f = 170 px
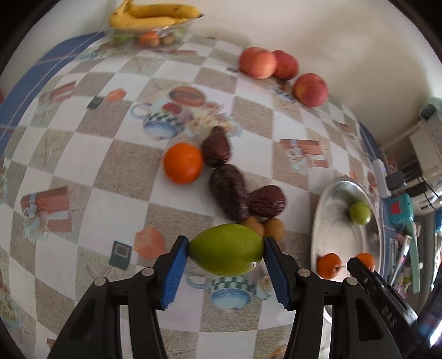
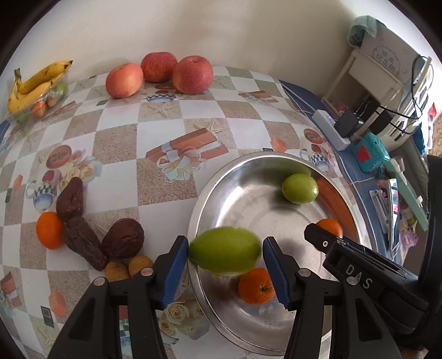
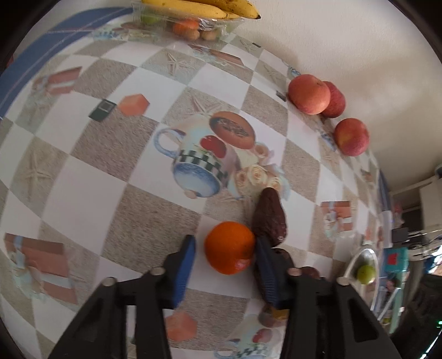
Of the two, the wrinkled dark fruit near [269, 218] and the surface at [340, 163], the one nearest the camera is the wrinkled dark fruit near [269, 218].
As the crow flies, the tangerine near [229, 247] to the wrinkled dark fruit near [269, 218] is 4.0 cm.
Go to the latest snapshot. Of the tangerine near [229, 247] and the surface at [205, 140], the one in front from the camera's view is the tangerine near [229, 247].
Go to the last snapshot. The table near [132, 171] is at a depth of 12.0 cm.
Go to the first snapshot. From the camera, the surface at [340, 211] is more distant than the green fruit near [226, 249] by 13.6 cm.
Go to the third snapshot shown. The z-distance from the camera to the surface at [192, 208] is 13.5 cm.
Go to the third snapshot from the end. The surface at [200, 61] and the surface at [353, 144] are 40.1 cm apart.
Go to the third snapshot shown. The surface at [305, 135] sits 21.3 cm from the camera.
